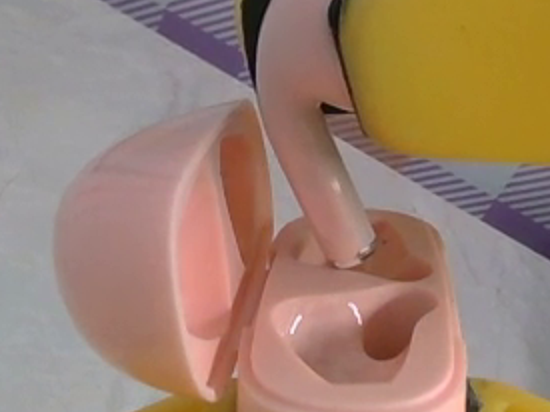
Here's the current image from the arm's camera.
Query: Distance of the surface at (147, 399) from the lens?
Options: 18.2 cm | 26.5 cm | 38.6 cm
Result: 38.6 cm
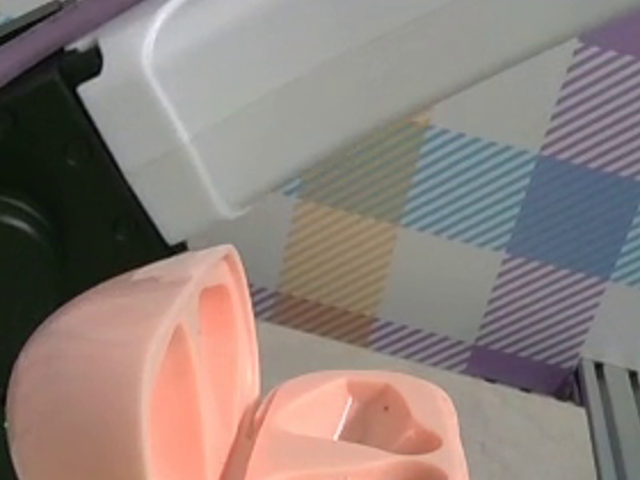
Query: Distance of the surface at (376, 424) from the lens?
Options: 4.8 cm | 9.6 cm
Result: 9.6 cm
